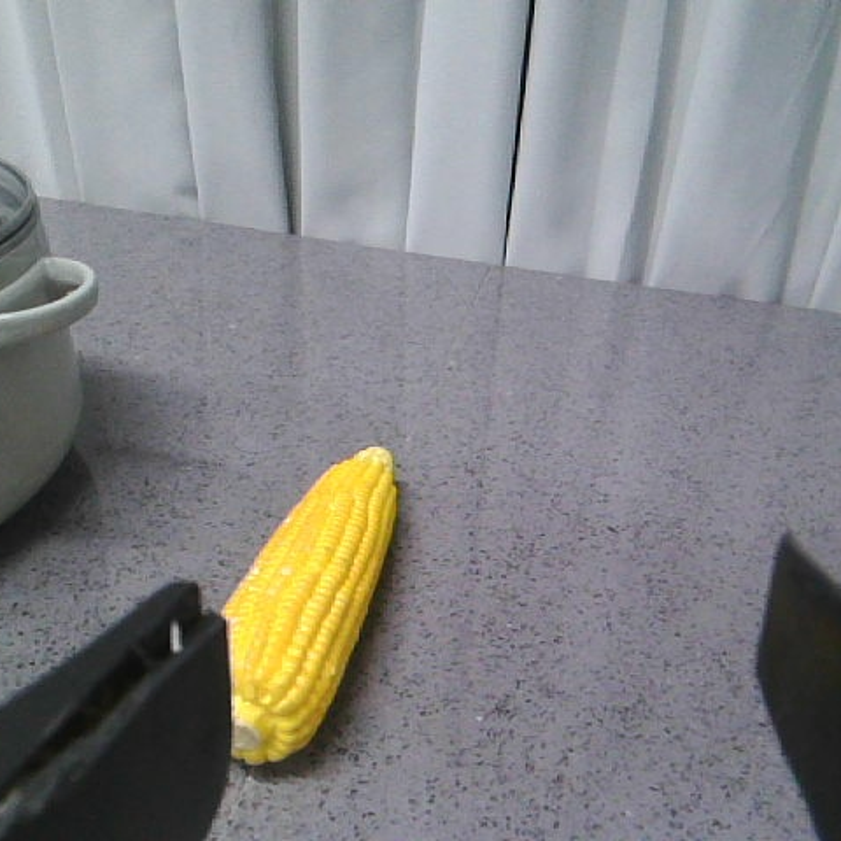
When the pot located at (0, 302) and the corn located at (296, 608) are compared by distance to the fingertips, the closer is the corn.
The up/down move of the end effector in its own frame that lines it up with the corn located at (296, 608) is 4.4 inches down.
